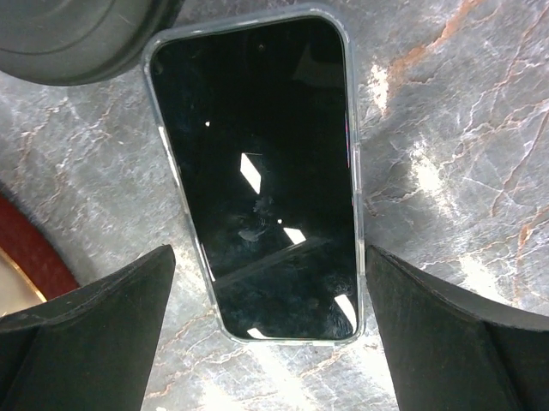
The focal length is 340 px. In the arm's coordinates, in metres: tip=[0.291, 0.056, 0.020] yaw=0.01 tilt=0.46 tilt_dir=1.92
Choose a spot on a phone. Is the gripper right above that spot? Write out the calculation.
Phone: pixel (252, 92)
Going straight down, the gripper lands at: (269, 250)
Error right in the image ≈ -0.004 m
Error up in the image ≈ 0.069 m
Image right, in the arm's axes = (cos(yaw), sin(yaw)) = (cos(0.01), sin(0.01)) = (1.000, 0.010)
Image up, in the arm's axes = (-sin(yaw), cos(yaw)) = (-0.010, 1.000)
Move = error right × image right + error up × image up = -0.004 × (1.000, 0.010) + 0.069 × (-0.010, 1.000) = (-0.005, 0.069) m
New position = tip + move = (0.291, 0.056) + (-0.005, 0.069) = (0.286, 0.125) m
Length of the move = √((-0.005)² + 0.069²) = 0.069 m
Lined up (within 0.02 m)? 0.069 ≥ 0.02, so no
